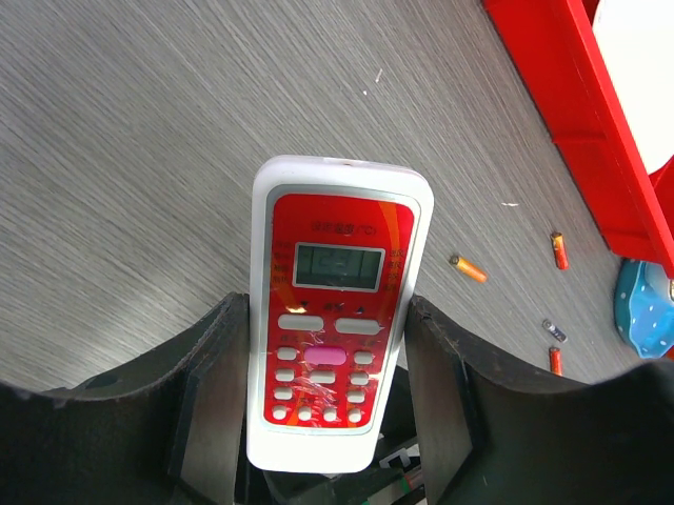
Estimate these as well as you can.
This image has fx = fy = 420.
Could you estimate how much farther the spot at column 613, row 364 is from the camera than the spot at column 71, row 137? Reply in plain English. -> Depth-wise, the spot at column 613, row 364 exceeds the spot at column 71, row 137 by 13.4 inches.
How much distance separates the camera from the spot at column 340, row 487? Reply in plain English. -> The spot at column 340, row 487 is at a depth of 7.8 inches.
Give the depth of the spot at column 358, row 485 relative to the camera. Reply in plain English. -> The camera is separated from the spot at column 358, row 485 by 7.7 inches.
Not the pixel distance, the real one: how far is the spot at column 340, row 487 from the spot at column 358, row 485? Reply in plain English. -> A straight line from the spot at column 340, row 487 to the spot at column 358, row 485 would be 0.4 inches long.
